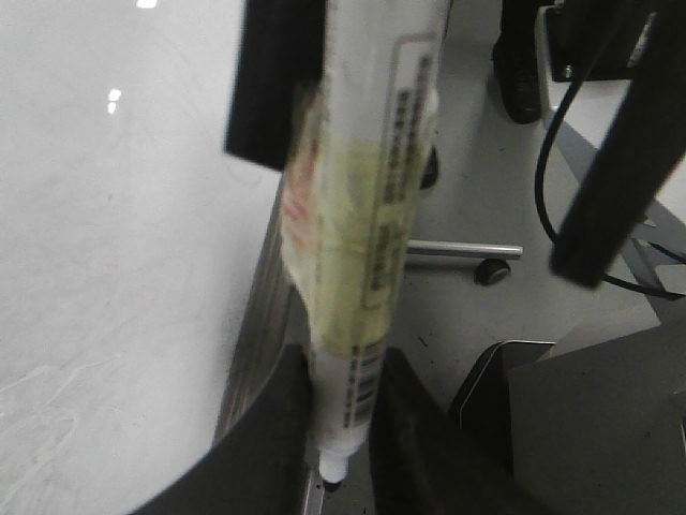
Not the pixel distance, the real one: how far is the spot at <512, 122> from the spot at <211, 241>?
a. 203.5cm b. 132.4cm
b.

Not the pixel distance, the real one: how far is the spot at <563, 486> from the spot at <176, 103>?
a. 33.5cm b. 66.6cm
b.

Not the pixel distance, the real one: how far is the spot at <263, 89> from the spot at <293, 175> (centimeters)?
1.5cm

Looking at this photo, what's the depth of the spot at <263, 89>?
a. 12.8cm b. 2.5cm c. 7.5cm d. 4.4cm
c.

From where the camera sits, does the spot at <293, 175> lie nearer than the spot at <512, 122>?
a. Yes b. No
a.

